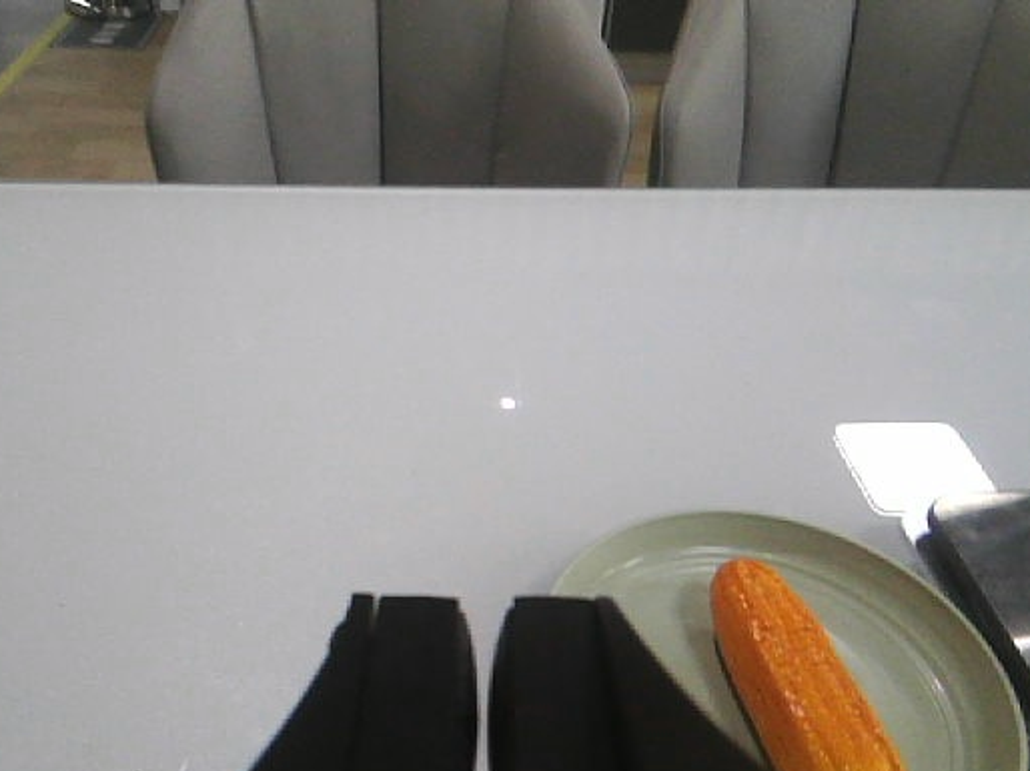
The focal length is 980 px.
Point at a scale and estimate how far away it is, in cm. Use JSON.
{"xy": [1028, 561], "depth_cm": 46.0}
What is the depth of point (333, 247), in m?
0.763
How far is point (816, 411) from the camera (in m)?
0.615
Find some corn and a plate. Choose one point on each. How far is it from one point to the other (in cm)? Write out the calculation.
Corn: pixel (828, 745), depth ≈ 36.7 cm
Plate: pixel (926, 669), depth ≈ 44.0 cm
Offset across the image ≈ 7.0 cm
Depth offset = 44.0 − 36.7 = 7.3 cm
Total distance = √(offset across the image² + depth offset²) = √(7.0² + 7.3²) = 10.1 cm
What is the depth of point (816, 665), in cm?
39.6
